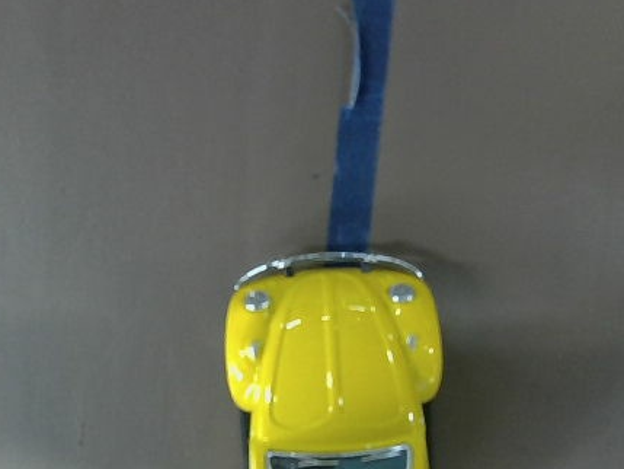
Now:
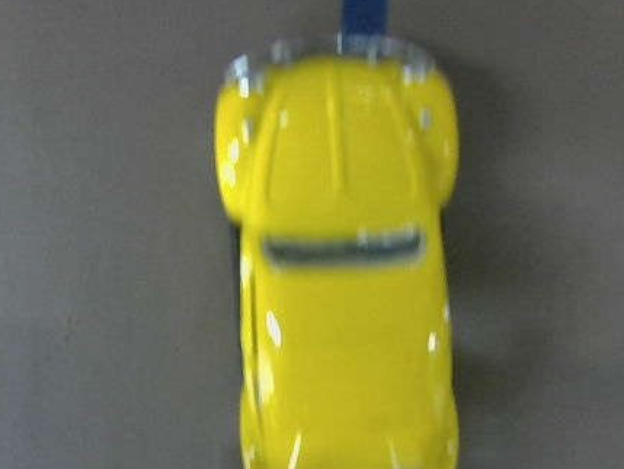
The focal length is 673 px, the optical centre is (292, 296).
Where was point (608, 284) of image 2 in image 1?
[592, 386]
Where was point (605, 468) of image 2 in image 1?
out of view
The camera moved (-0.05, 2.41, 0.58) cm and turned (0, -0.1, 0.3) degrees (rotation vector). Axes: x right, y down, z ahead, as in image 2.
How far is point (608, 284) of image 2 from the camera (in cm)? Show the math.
Match in image 1: (592, 386)
Lens distortion: small
Corrected for the turn = (592, 386) rotated by (0, 0.1, -0.3) degrees = (594, 384)
Disparity in y = 384 - 284 = 100 px
Pixels from centre = 384 - 296 = 88 px
Depth = (focal length × move down - pixels from centre × move ahead) / disparity = (673 × 2.41 - 88 × 0.58) / 100 = (1621.93 - 51.04) / 100 = 1570.89 / 100 = 15.7 cm
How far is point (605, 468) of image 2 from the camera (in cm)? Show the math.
Match in image 1: out of view, so can't triangulate
Depth by eye ≈ 16.4 cm
